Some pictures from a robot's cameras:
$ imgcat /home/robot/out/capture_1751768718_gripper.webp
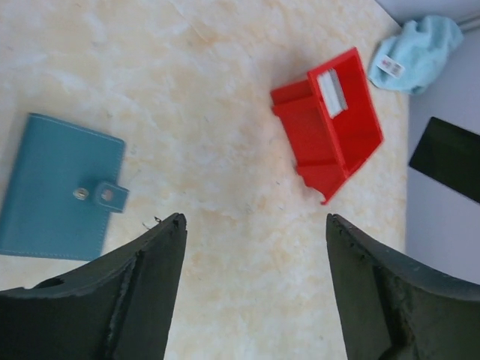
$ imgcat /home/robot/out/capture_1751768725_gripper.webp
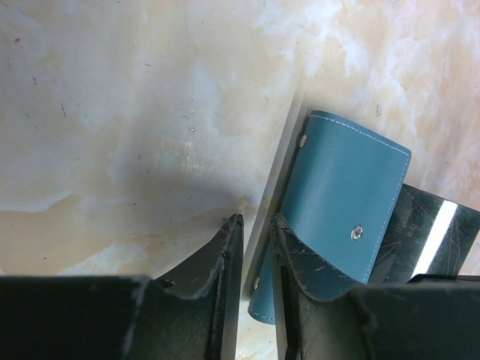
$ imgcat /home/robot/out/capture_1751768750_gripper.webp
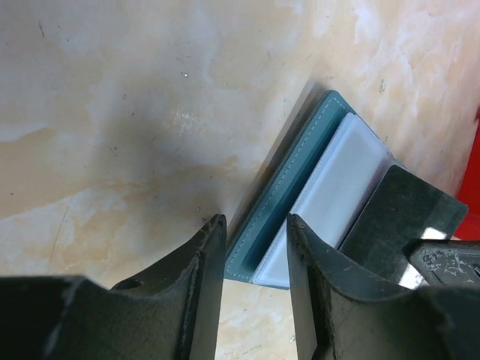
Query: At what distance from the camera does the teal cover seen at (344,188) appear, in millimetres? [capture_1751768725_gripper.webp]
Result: 156 mm.
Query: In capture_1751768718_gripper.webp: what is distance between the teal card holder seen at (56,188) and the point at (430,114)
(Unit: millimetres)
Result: 783 mm.
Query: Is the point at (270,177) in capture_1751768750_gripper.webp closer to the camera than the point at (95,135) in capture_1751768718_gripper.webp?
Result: Yes.
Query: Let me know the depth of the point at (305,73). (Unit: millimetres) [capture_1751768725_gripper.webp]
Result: 152 mm.
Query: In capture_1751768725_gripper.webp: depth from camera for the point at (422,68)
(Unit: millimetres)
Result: 199 mm.
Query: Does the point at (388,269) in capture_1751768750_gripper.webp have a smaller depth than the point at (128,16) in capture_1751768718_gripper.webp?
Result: Yes.
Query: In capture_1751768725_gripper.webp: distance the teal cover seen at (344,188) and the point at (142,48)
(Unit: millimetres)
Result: 107 mm.
